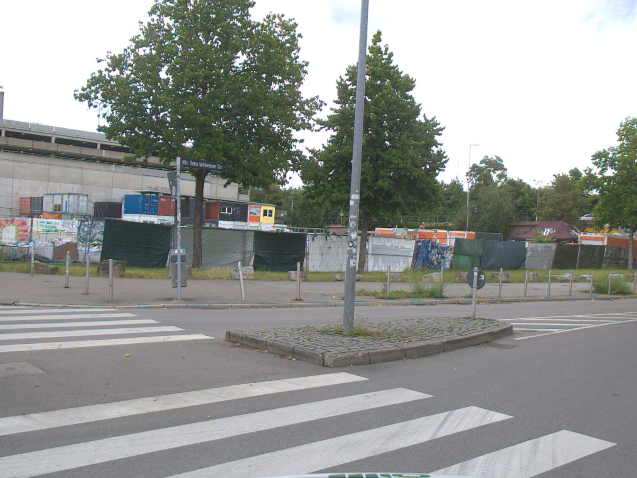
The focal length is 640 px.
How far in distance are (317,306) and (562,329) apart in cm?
577

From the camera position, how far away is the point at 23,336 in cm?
982

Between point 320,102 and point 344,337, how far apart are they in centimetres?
1790

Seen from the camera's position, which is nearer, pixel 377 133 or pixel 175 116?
pixel 175 116

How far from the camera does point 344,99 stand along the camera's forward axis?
92.9 feet

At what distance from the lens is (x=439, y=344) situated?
970cm

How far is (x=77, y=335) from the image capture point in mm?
10230

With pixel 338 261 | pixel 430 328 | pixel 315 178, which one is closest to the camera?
pixel 430 328

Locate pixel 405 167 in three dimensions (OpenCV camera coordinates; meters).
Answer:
(3.57, -2.77, 26.08)

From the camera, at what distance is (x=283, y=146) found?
2522cm

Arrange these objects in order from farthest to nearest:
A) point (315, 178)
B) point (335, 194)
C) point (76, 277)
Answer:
point (315, 178)
point (335, 194)
point (76, 277)

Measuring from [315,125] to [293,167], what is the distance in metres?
2.01

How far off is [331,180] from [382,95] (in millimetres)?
4068

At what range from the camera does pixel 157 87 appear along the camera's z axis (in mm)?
21916

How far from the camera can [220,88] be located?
872 inches

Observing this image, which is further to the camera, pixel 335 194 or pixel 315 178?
pixel 315 178

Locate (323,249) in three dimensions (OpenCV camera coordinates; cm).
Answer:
(24, 50, 3176)

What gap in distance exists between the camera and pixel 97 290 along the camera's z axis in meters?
16.5

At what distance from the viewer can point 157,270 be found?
23329 mm

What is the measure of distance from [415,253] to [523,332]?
22.8m

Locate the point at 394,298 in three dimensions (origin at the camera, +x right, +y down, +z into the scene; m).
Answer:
(2.14, 1.60, 17.96)

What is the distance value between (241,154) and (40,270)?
7261 mm

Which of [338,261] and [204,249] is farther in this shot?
[338,261]
